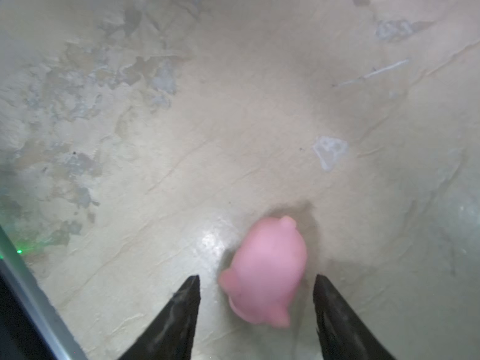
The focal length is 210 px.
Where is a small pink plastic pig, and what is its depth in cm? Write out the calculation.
Pixel: (261, 278)
Opposite edges: (232, 259), (301, 278)
Apparent span = √((301 − 232)² + (278 − 259)²) = 72 px
Actual span ≈ 3.0 cm
Distance from the camera = focal length × actual span / apparent span = 210 × 3.0 / 72 = 8.8 cm
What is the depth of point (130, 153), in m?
0.131
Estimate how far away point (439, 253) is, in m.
0.097
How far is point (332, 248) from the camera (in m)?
0.105
